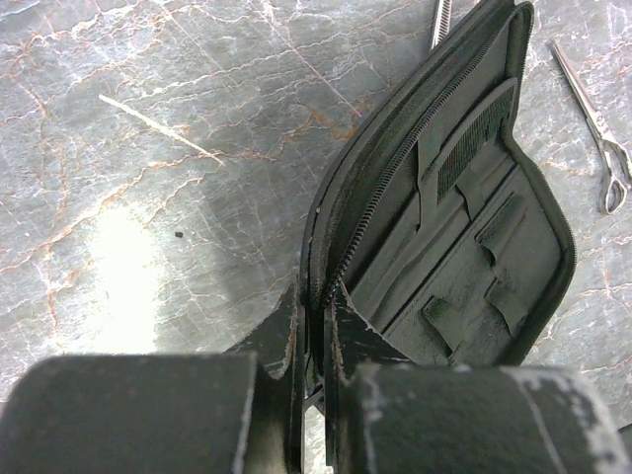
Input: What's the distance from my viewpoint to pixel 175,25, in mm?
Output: 202mm
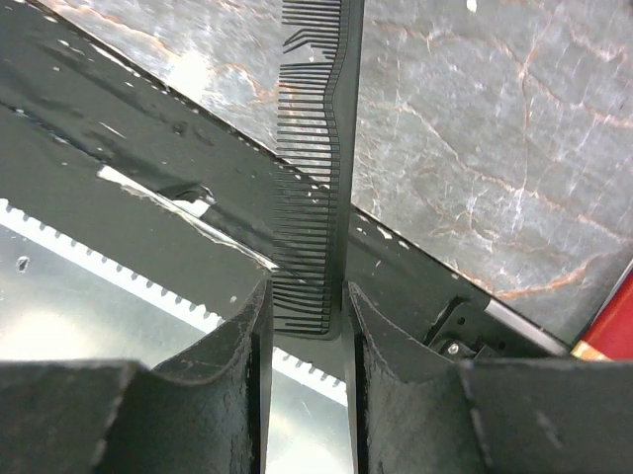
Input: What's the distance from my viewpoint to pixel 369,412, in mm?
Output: 72mm
